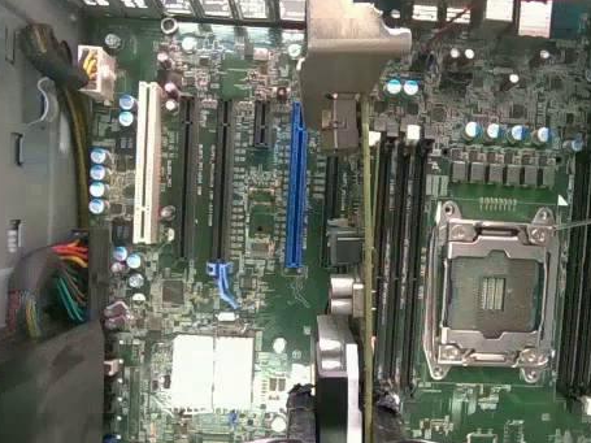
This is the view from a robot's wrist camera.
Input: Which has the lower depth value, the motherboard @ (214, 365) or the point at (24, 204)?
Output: the point at (24, 204)
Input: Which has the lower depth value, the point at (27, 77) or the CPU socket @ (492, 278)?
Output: the point at (27, 77)
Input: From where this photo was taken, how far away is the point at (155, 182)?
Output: 28.4 centimetres
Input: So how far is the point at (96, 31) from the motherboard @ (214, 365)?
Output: 19.6 centimetres
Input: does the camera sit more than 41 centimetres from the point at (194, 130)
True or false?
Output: false
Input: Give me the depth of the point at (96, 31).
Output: 29.0 centimetres
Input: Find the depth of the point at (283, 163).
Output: 29.1 centimetres
